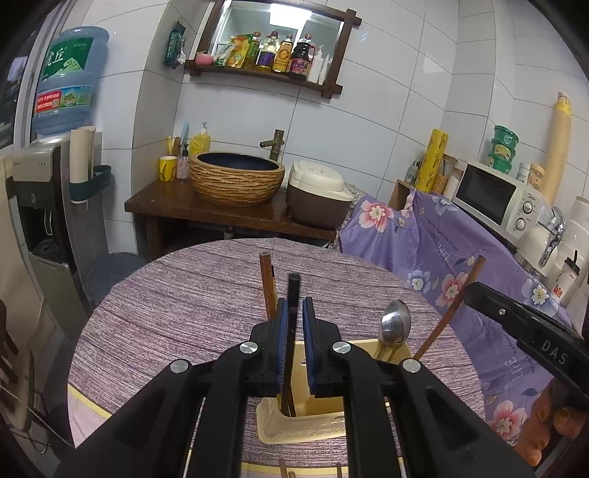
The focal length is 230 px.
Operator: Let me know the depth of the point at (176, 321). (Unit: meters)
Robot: It's roughly 0.323 meters from the lens.
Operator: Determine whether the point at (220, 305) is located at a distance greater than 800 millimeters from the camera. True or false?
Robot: False.
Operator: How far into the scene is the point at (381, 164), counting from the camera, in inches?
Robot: 45.7 inches from the camera.
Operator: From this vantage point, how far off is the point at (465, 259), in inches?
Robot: Close to 27.2 inches.
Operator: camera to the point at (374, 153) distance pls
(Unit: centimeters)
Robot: The point at (374, 153) sits about 112.6 centimeters away.
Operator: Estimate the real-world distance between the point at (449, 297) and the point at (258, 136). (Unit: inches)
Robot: I'd say 43.6 inches.
